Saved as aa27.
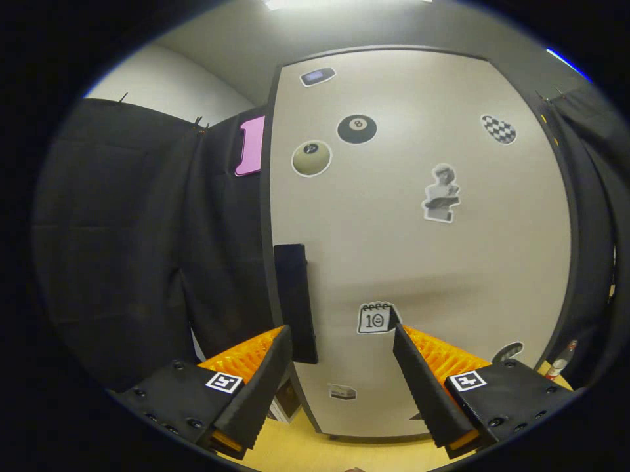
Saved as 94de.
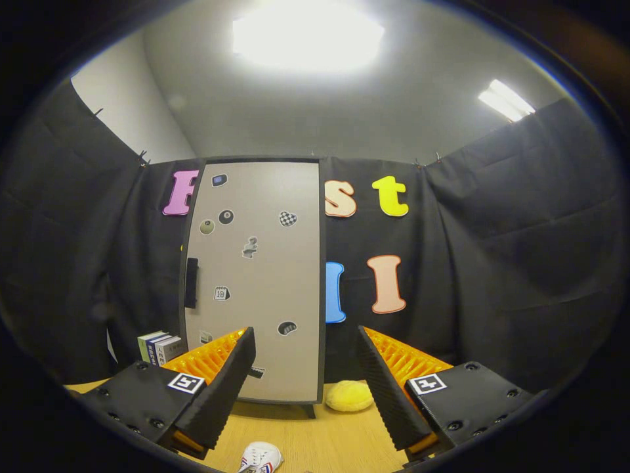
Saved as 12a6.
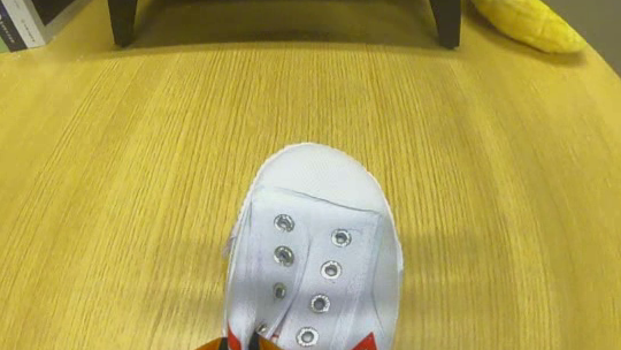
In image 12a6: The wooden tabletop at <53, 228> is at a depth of 21 cm.
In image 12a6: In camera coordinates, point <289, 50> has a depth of 32 cm.
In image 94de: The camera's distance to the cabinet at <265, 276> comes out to 51 cm.
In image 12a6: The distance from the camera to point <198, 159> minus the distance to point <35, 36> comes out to -9 cm.
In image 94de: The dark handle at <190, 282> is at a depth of 47 cm.
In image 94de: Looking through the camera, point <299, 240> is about 54 cm away.
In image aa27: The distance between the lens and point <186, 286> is 72 cm.
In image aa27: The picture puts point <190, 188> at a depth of 76 cm.
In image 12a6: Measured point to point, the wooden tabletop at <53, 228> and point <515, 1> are 49 cm apart.
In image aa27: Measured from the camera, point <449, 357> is 8 cm away.
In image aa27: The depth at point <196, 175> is 76 cm.
